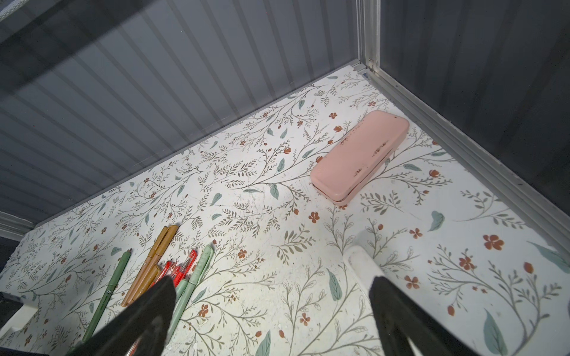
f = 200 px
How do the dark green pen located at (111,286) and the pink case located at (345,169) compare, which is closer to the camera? the pink case
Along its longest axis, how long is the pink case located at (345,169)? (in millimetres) 165 millimetres
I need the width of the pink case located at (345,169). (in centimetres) 7.1 centimetres
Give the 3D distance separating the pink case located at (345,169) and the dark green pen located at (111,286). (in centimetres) 47.4 centimetres
